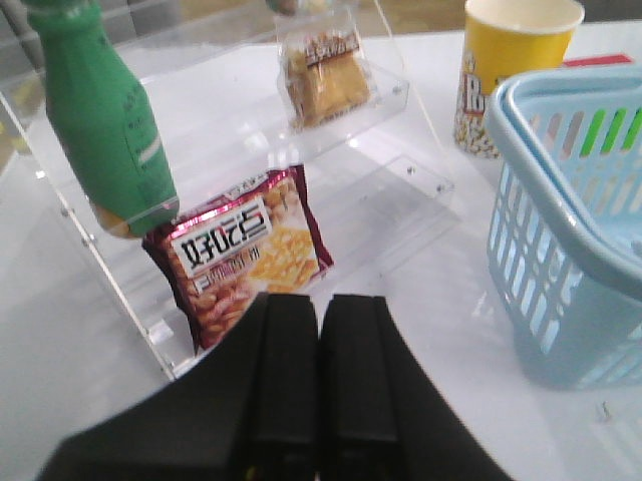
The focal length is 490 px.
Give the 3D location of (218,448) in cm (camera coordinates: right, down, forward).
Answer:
(-1.3, 3.0, 6.4)

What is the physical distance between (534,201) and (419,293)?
186mm

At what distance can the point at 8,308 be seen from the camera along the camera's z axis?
47.5cm

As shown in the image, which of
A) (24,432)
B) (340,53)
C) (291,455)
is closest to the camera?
(291,455)

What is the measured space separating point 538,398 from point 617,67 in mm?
279

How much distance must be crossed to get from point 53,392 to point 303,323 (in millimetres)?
400

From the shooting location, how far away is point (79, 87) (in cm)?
30.8

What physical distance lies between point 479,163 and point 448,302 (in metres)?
0.221

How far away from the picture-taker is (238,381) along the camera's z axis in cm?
8.0

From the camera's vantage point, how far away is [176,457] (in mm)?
62

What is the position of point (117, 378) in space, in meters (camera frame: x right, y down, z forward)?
(-0.173, 0.136, 0.420)

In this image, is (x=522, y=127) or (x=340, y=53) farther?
(x=340, y=53)

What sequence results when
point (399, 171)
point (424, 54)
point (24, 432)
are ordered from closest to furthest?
point (24, 432)
point (399, 171)
point (424, 54)

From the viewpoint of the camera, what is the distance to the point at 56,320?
46.4 centimetres

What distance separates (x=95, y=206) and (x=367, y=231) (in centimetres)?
27.5

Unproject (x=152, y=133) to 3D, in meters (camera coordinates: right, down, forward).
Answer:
(-0.121, -0.061, 0.354)

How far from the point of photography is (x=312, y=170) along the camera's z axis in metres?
0.615

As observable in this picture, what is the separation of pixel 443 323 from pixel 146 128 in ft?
0.991

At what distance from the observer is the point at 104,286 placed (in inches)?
19.30

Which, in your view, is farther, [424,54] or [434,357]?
[424,54]

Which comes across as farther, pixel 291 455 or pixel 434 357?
pixel 434 357

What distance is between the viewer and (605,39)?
2.708ft

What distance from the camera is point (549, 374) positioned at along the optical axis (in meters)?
0.399
